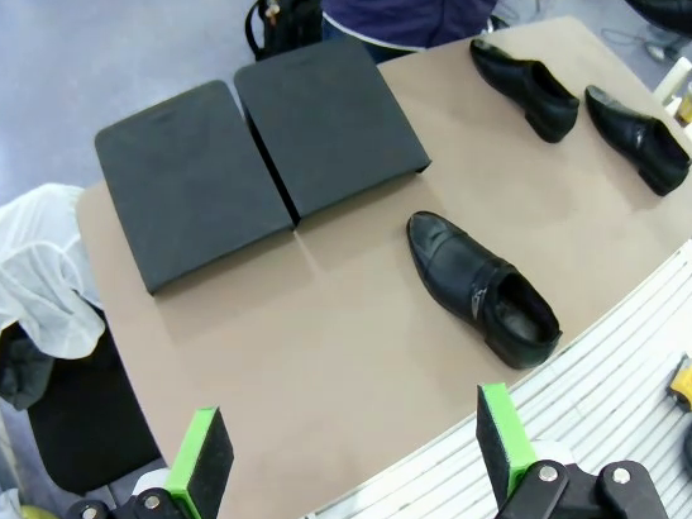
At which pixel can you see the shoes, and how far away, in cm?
[482, 286], 56.1 cm

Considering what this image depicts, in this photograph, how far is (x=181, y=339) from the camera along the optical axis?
23.45 inches

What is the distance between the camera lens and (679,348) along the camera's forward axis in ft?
2.491

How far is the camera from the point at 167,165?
0.591 metres

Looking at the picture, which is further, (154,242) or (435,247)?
(435,247)

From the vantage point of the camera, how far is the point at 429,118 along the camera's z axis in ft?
2.532

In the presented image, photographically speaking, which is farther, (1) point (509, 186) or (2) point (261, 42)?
(2) point (261, 42)

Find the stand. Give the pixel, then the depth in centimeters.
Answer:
(261, 156), 64.2 centimeters

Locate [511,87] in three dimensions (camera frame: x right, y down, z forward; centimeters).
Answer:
(30.1, -31.5, 76.4)

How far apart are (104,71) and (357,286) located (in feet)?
7.130

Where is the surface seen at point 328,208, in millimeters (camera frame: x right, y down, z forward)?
(-24, -70, 626)

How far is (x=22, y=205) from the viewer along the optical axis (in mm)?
818

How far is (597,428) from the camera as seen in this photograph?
69.8cm

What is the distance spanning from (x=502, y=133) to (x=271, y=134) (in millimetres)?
413

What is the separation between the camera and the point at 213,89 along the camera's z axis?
0.623 meters

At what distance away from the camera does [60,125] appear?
74.90 inches

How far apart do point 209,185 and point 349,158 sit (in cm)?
19.8

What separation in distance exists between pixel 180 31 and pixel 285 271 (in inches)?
85.03

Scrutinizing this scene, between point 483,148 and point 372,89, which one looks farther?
point 483,148
